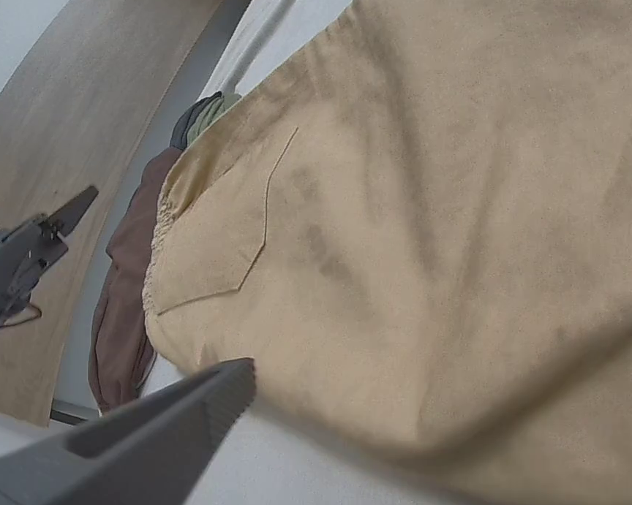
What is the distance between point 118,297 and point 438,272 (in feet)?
1.641

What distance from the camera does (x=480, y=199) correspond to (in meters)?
0.101

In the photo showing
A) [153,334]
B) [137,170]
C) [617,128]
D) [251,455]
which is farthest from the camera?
[137,170]

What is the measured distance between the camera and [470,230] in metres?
0.101

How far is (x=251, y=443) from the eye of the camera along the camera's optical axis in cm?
19.8

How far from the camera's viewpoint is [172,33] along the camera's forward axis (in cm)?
102.0

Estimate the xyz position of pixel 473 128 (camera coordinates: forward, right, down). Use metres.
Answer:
(0.111, 0.050, -0.040)

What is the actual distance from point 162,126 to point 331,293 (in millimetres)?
1027

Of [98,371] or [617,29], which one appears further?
[98,371]

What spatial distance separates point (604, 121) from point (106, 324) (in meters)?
0.611

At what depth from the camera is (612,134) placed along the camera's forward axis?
0.232ft

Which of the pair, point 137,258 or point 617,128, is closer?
point 617,128

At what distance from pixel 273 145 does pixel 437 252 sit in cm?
16.2

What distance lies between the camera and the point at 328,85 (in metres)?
0.217

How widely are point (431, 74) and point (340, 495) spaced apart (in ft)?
0.525

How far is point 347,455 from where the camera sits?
5.23 inches

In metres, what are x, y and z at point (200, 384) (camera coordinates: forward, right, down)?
(0.091, -0.028, 0.031)

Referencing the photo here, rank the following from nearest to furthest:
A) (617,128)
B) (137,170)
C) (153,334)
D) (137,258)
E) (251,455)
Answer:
1. (617,128)
2. (251,455)
3. (153,334)
4. (137,258)
5. (137,170)

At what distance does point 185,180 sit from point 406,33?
264 mm

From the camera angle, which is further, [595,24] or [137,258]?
[137,258]

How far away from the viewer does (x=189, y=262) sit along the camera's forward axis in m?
0.256

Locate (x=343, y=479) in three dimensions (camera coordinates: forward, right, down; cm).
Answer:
(13.1, 0.6, 8.2)

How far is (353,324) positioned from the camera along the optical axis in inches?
4.93
